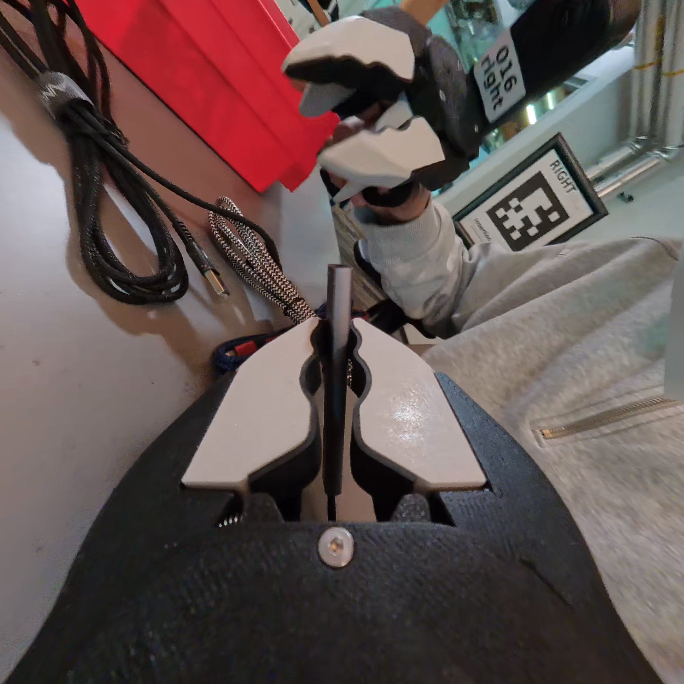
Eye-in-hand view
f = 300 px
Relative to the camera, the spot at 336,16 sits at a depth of 125 centimetres.
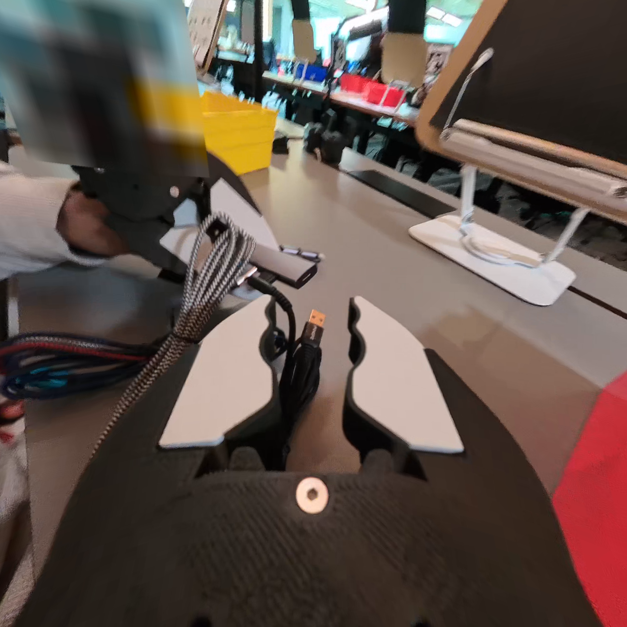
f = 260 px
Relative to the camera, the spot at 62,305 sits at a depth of 24 centimetres.
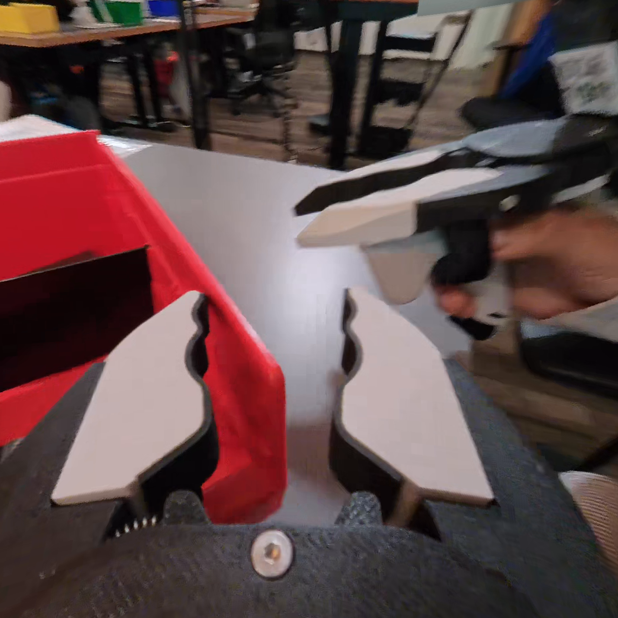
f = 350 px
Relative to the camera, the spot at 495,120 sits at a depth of 181 centimetres.
